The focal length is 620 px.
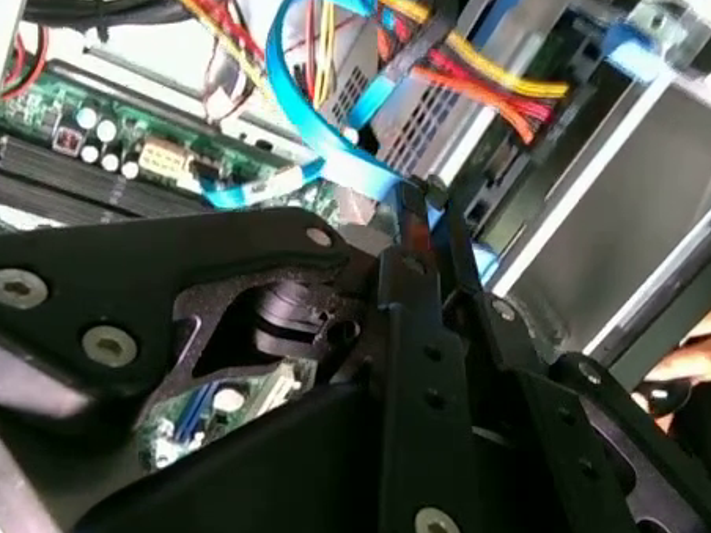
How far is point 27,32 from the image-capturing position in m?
0.26

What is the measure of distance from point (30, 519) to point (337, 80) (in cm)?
25.8

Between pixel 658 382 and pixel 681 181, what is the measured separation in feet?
0.91

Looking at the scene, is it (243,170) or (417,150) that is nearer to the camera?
(417,150)

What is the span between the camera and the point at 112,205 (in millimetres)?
312

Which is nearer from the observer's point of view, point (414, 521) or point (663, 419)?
point (414, 521)

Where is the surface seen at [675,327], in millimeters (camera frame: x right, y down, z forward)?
(111, 21, 212)

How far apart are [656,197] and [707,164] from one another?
2.3cm

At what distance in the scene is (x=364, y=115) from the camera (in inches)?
9.87

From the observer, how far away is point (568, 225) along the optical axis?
280 millimetres

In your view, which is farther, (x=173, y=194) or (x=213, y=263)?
(x=173, y=194)

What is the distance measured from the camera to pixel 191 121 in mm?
302

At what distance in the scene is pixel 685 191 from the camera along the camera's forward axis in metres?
0.23

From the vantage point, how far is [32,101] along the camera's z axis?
279 millimetres

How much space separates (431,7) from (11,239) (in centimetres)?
10.5

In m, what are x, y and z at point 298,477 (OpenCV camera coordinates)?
(-0.007, 0.025, 0.073)

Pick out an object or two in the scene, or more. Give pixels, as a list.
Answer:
- thin light-blue cable [280,74]

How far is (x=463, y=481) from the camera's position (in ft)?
0.24
